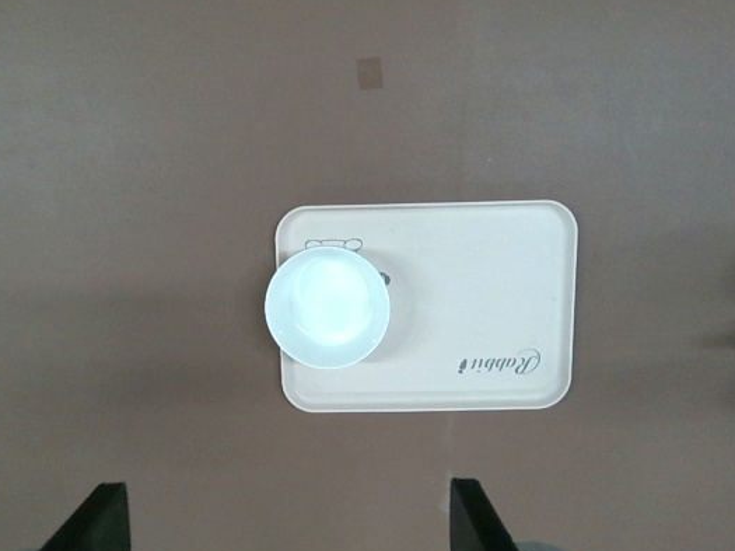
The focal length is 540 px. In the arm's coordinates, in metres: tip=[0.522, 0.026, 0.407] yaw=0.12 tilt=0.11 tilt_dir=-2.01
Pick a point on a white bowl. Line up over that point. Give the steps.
White bowl: at (326, 296)
Where the gripper would land: (338, 278)
Error right in the image ≈ -0.012 m
Error up in the image ≈ -0.019 m
Image right, in the arm's axes = (cos(yaw), sin(yaw)) = (cos(0.12), sin(0.12)) = (0.993, 0.120)
Image up, in the arm's axes = (-sin(yaw), cos(yaw)) = (-0.120, 0.993)
Move = error right × image right + error up × image up = -0.012 × (0.993, 0.120) + (-0.019) × (-0.120, 0.993) = (-0.010, -0.020) m
Target = tip + move = (0.522, 0.026) + (-0.010, -0.020) = (0.512, 0.006) m
Distance to move = √((-0.010)² + (-0.020)²) = 0.022 m
Already lined up (within 0.02 m)? 0.022 ≥ 0.02, so no
